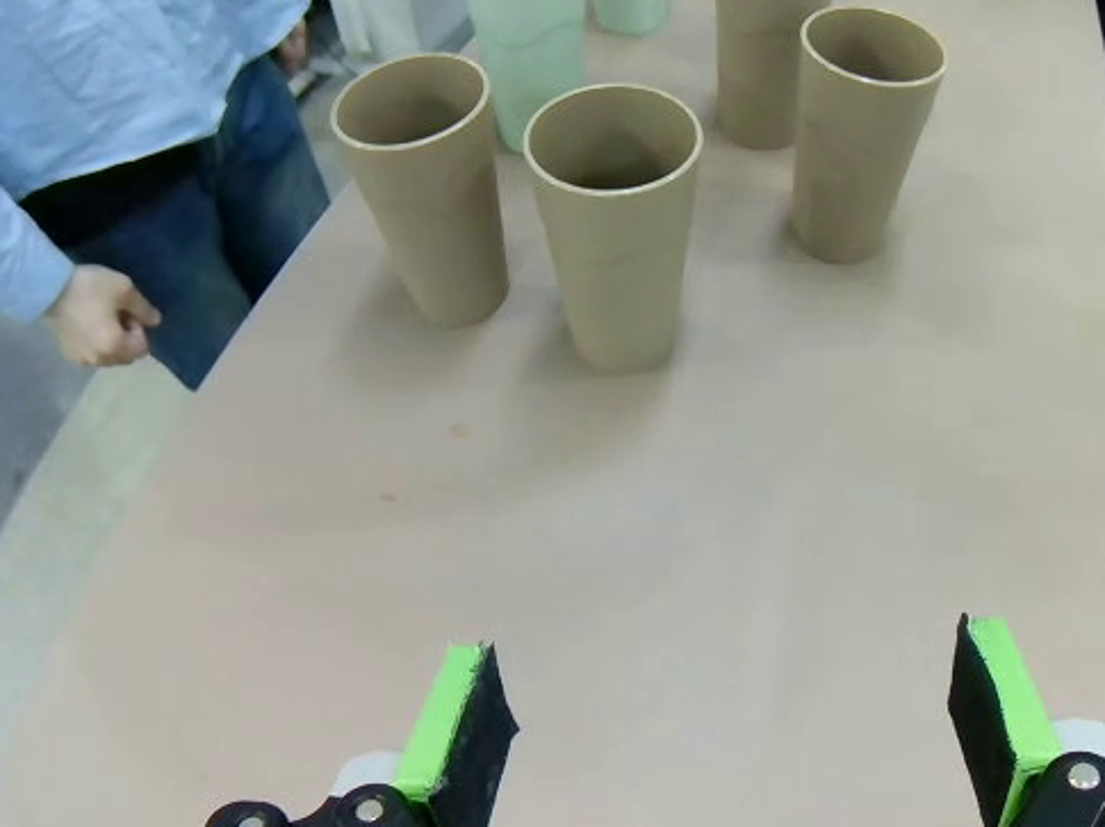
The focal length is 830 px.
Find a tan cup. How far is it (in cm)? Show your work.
Location: (418, 199)
Edges: (375, 215), (494, 167)
Apparent size = √((494 - 375)² + (215 - 167)²) = 128 px
Real size ≈ 7.1 cm
Distance from the camera = focal length × real size / apparent size = 830 × 7.1 / 128 = 46.0 cm
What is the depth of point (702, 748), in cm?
38.5
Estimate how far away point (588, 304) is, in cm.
44.7
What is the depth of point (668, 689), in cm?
40.2
